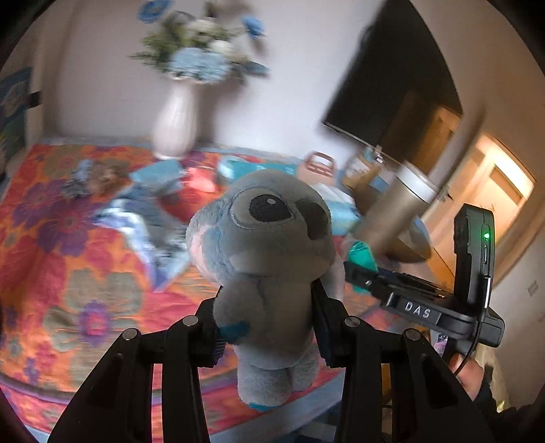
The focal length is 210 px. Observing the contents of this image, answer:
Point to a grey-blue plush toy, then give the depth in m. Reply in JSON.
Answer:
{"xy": [269, 245], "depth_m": 0.088}

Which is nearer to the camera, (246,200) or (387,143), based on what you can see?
(246,200)

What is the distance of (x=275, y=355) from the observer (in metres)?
0.082

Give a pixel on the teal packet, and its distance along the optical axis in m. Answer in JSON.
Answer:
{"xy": [361, 254], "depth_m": 0.189}

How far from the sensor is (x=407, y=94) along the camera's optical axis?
0.476 meters

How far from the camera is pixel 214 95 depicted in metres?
0.416

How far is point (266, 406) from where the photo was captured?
7.9 cm

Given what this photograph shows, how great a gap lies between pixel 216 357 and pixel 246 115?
54.4 cm

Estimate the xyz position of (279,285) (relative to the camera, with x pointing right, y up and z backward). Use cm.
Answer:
(0.4, -2.5, -8.8)

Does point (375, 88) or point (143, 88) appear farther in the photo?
point (375, 88)

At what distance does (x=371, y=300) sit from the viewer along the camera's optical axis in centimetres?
29.4

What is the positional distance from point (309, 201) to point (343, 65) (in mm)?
618

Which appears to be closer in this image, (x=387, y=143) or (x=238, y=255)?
(x=238, y=255)

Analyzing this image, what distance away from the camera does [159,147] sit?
1.106 ft

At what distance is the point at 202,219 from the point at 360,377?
0.305ft

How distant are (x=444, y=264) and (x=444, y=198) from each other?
2097 millimetres

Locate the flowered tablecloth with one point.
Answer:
(68,259)

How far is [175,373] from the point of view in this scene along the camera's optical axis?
0.049m

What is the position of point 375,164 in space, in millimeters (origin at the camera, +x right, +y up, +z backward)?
(342, 205, -595)

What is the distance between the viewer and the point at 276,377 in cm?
8.3
